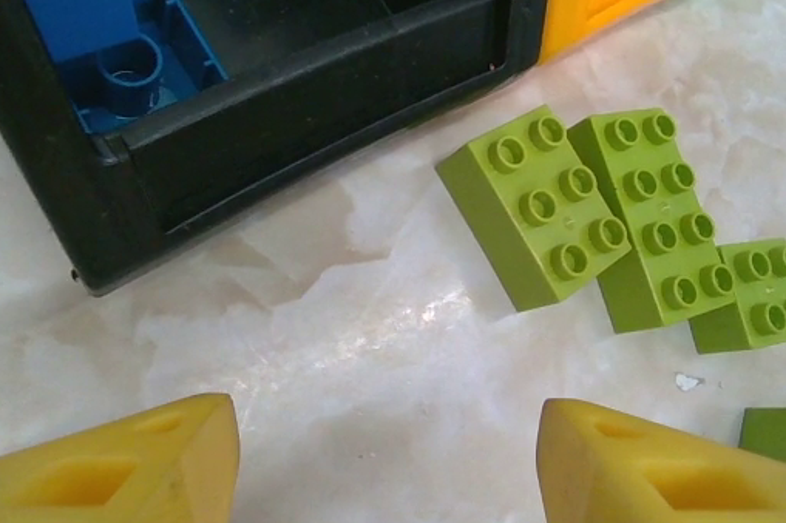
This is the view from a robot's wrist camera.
Hey, quick question: would the lime brick at (519, 184) be narrow enough for the gripper if the fingers open to 2 cm?
(A) Yes (B) No
(B)

hey, quick one: which side does the lime brick at (519, 184) need to scoot toward to be centred horizontally in the picture?
(A) left (B) right
(A)

